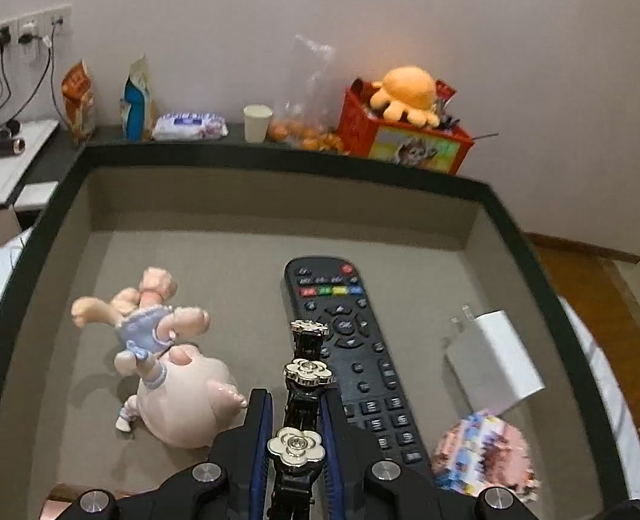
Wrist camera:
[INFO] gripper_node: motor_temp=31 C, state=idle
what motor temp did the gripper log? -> 31 C
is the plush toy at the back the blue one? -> No, the plush toy at the back is orange.
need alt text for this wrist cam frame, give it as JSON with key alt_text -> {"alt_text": "Robot gripper over a grey tray holding a pink figurine, a remote control, a white power adapter and a patterned round object"}
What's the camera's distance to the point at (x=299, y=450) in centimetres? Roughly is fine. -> The point at (x=299, y=450) sits about 9 cm away.
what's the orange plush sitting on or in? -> It's sitting on top of the stuff in a red box by the wall.
